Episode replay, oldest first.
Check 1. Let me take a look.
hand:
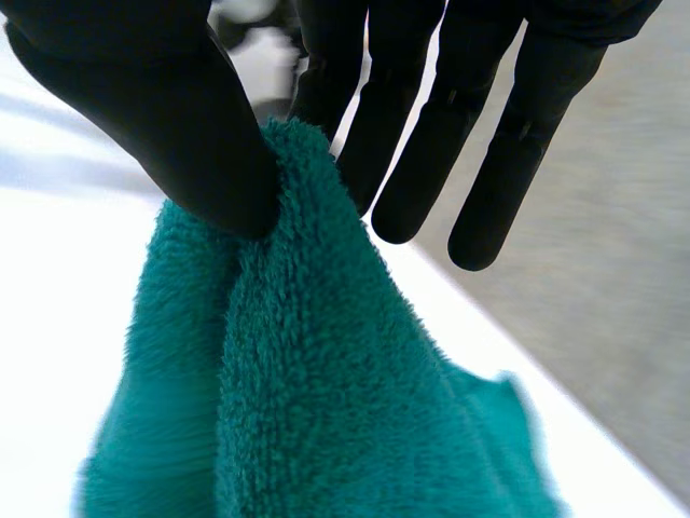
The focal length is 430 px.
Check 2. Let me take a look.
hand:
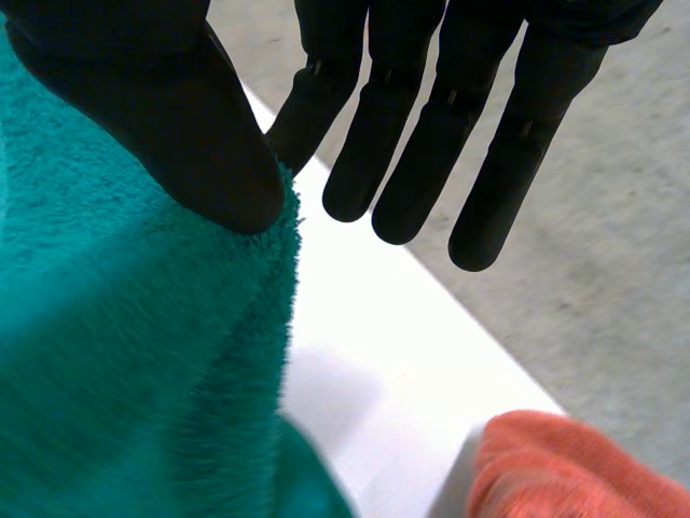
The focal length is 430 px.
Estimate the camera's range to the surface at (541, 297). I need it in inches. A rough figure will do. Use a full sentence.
In camera coordinates, the surface at (541, 297) has a depth of 23 inches.

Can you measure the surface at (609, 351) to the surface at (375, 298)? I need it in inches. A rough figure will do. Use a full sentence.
The Euclidean distance from the surface at (609, 351) to the surface at (375, 298) measures 13 inches.

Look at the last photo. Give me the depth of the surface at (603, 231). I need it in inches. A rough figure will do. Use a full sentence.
In camera coordinates, the surface at (603, 231) has a depth of 21 inches.

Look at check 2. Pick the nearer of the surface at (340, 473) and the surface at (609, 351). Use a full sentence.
The surface at (340, 473) and the surface at (609, 351) differ in depth, and the closer of them is the surface at (340, 473).

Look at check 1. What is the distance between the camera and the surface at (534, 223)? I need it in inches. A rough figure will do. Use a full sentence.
Along the camera's viewing axis, the surface at (534, 223) is 29 inches out.

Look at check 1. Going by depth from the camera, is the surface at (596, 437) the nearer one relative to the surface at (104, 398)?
no

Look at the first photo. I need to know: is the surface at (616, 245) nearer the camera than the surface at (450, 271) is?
yes

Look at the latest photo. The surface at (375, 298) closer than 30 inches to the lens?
yes

